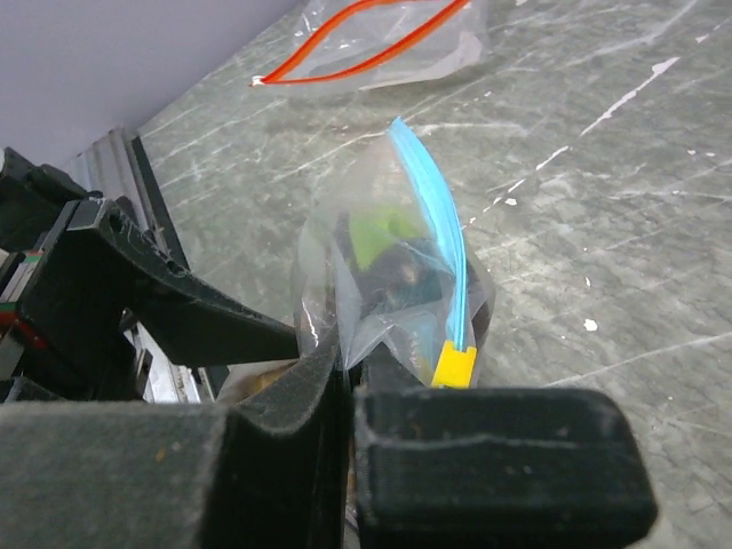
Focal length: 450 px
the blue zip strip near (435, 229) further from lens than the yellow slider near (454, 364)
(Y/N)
Y
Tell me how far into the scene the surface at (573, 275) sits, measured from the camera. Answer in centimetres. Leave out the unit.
29.1
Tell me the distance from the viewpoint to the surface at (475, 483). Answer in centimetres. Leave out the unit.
3.0
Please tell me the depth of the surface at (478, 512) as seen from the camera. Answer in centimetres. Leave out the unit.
2.9
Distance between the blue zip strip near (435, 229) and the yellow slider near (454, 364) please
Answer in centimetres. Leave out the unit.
6.0
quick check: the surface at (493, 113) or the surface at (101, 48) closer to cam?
surface at (493, 113)
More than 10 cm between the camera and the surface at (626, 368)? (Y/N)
Y
